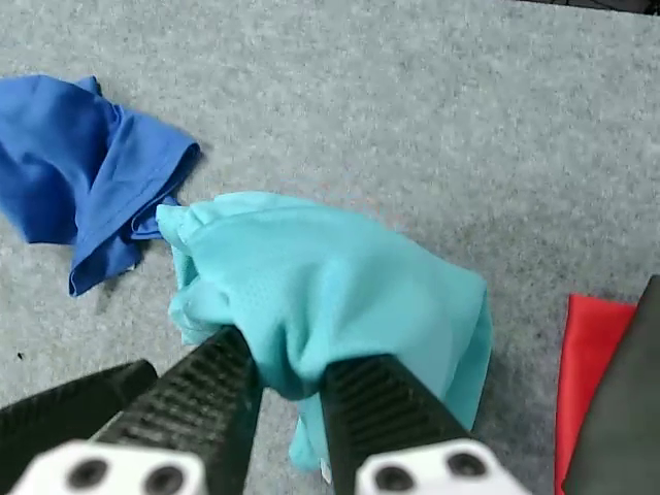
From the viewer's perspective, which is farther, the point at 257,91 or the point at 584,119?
the point at 257,91

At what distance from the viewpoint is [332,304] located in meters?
0.121

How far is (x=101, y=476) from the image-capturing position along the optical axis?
0.240ft

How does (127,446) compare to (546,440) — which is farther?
(546,440)

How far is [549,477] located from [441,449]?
25.8 cm

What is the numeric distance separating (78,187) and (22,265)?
11.5 centimetres

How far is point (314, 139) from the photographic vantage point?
0.380 m

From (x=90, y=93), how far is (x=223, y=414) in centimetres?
39.5

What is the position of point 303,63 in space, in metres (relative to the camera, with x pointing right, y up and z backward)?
(-0.017, 0.152, -0.398)

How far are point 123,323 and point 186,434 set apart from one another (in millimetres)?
338

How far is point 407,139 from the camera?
0.356 meters

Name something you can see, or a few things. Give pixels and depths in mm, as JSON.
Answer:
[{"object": "teal shirt", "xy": [341, 290], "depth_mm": 122}]

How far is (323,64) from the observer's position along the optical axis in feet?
1.285

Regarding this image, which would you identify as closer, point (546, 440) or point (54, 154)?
point (546, 440)

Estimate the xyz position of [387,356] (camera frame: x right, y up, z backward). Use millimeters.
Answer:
(15, -28, -115)

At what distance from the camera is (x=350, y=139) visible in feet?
1.217

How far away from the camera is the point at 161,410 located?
0.089m

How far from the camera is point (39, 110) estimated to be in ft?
1.214
